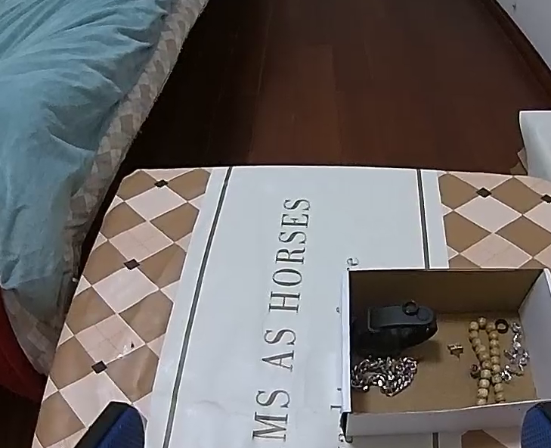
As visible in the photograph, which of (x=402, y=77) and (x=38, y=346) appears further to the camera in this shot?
(x=402, y=77)

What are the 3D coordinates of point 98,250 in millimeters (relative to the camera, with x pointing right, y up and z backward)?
(-204, -27, -506)

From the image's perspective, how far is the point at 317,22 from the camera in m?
1.78

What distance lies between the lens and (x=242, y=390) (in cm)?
38.5

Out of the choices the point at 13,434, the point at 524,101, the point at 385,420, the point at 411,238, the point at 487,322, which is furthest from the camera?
the point at 524,101

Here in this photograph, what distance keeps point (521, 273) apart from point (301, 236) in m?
0.23

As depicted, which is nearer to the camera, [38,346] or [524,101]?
[38,346]

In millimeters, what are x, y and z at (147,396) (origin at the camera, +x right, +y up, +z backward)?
(-119, -152, -388)

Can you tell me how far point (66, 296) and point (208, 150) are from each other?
83.6cm

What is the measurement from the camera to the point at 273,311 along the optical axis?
17.08 inches

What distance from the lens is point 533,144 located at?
3.037 feet

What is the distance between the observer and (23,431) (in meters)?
0.83

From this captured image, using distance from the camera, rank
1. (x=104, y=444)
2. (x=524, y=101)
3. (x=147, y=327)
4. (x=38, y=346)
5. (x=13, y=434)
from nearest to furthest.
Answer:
(x=104, y=444), (x=147, y=327), (x=38, y=346), (x=13, y=434), (x=524, y=101)

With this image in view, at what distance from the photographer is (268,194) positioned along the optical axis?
53.2 centimetres

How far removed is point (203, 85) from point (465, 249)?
1260mm

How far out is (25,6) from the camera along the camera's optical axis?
82.9 cm

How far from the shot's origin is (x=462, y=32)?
1686 mm

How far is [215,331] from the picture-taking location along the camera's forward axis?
426 mm

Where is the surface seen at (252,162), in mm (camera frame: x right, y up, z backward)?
(-62, 166, -1247)

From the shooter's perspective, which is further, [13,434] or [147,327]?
[13,434]

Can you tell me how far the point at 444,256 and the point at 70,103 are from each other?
0.49 meters

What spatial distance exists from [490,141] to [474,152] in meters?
0.08

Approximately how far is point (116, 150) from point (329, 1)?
1.62 metres
